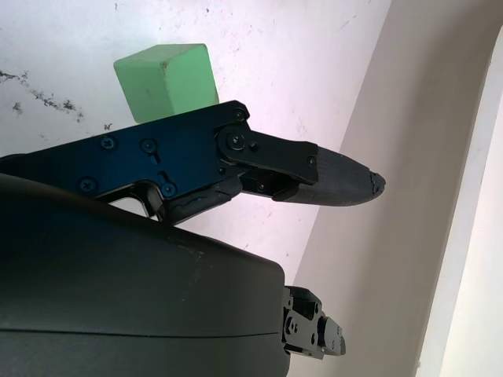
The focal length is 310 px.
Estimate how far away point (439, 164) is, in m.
0.81
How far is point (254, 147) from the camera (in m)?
0.09
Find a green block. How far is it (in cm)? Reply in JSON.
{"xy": [167, 79], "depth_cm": 19.9}
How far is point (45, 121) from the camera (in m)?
0.19
